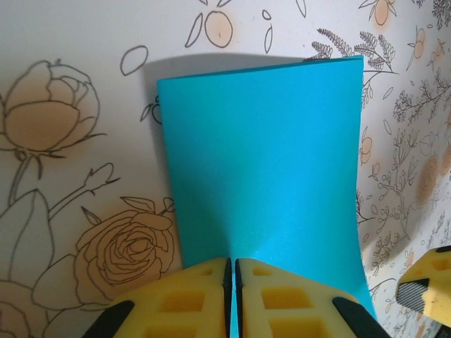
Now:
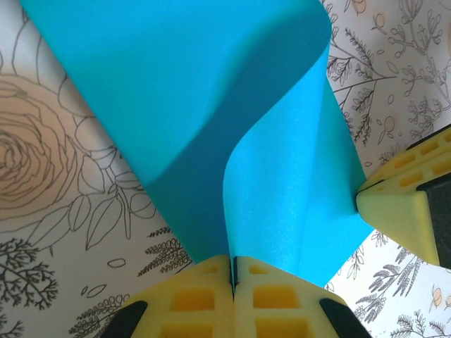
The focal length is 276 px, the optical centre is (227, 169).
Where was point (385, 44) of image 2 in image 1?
[375, 189]
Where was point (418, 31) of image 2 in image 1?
[400, 175]
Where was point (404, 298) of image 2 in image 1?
out of view
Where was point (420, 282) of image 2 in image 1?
out of view
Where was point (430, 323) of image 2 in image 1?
out of view
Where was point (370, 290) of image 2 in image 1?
out of view
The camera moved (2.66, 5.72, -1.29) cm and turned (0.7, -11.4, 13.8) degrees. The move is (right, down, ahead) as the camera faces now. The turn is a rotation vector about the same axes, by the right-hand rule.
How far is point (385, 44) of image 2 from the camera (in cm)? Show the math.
In image 1: (375, 189)
Lens distortion: small
With the camera's turn undone = (375, 189) rotated by (-0.7, 11.4, -13.8) degrees = (456, 147)
Disparity in y = 147 − 44 = 103 px
Pixels from centre = 147 − 169 = -22 px
Depth = (focal length × move down − pixels from centre × move ahead) / disparity = (276 × 5.72 − (-22) × (-1.29)) / 103 = (1578.72 − 28.38) / 103 = 1550.34 / 103 = 15.1 cm
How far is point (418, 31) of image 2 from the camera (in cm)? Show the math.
In image 1: (400, 175)
Lens distortion: small
With the camera's turn undone = (400, 175) rotated by (-0.7, 11.4, -13.8) degrees = (484, 124)
Disparity in y = 124 − 31 = 93 px
Pixels from centre = 124 − 169 = -45 px
Depth = (focal length × move down − pixels from centre × move ahead) / disparity = (276 × 5.72 − (-45) × (-1.29)) / 93 = (1578.72 − 58.05) / 93 = 1520.67 / 93 = 16.4 cm
